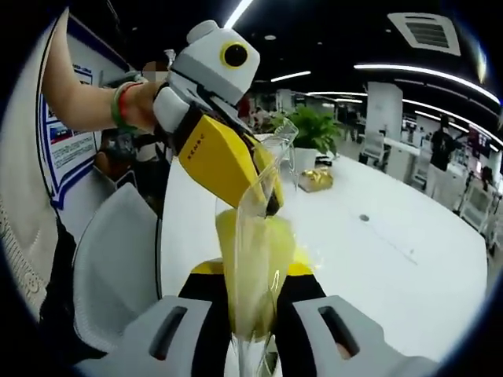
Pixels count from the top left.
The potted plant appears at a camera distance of 683 mm.
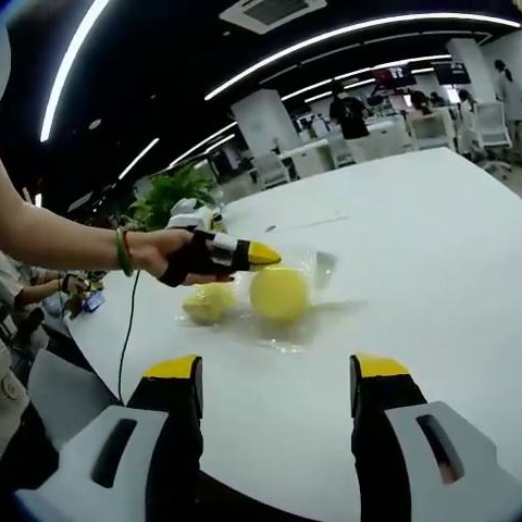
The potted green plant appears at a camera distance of 860 mm.
